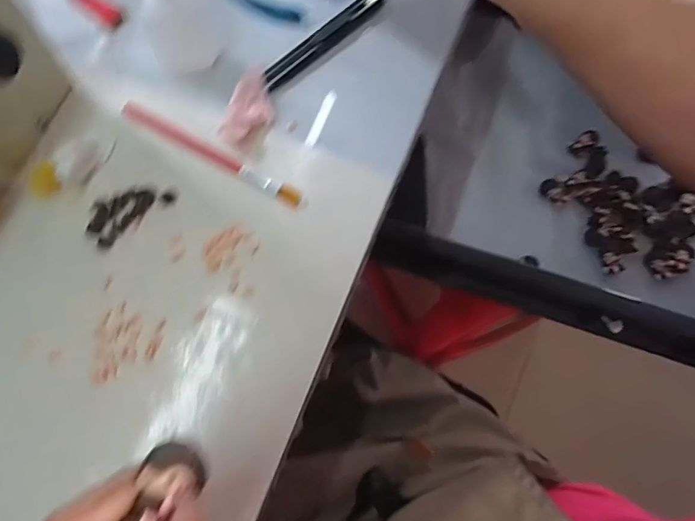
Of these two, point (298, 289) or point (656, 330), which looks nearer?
point (298, 289)

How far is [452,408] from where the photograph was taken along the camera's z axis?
0.453 metres

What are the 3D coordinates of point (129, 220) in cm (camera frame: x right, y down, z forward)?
(-14.8, -2.7, 30.8)

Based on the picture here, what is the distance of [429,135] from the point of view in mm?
656

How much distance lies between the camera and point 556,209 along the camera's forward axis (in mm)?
658

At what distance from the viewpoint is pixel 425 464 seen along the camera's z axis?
0.410 meters

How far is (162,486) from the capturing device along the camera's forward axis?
167 millimetres

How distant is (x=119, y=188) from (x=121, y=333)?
10.0 cm

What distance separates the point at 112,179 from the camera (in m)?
0.314

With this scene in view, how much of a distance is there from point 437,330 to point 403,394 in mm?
412

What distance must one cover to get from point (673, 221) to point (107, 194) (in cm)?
64.2

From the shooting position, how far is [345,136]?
1.114 feet

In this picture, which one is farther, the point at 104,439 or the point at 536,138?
the point at 536,138

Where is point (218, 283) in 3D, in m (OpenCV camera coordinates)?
(-0.085, 0.015, 0.303)

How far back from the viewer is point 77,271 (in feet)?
0.967

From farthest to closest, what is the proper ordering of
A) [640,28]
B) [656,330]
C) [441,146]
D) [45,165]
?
1. [441,146]
2. [656,330]
3. [45,165]
4. [640,28]

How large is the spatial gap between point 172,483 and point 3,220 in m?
0.235

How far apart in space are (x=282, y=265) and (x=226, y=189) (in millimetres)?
67

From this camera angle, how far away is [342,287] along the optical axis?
1.013ft

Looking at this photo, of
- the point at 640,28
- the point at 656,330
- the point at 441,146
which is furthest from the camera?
the point at 441,146

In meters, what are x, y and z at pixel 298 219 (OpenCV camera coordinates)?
(-0.034, -0.028, 0.318)

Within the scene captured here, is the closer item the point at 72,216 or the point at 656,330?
the point at 72,216

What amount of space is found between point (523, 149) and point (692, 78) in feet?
1.365
